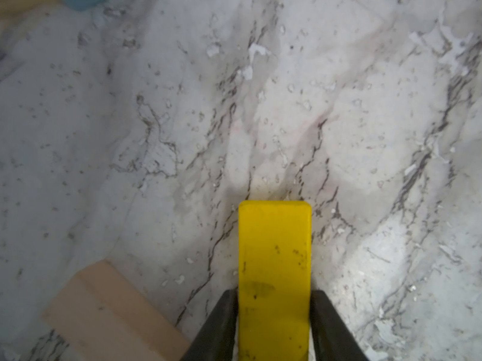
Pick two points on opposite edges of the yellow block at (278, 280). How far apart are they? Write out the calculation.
Physical size ≈ 2.8 cm
Edges: (239, 280), (310, 280)
Apparent size = 310 - 239 = 71 px
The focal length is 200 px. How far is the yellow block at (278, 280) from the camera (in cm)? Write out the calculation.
Depth = focal length * physical size / apparent size = 200 * 2.8 / 71 = 7.9 cm
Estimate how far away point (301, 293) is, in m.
0.079
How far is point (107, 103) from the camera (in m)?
0.095
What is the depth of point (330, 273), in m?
0.100
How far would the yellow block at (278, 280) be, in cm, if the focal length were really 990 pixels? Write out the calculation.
Depth = focal length * physical size / apparent size = 990 * 2.8 / 71 = 39.0 cm
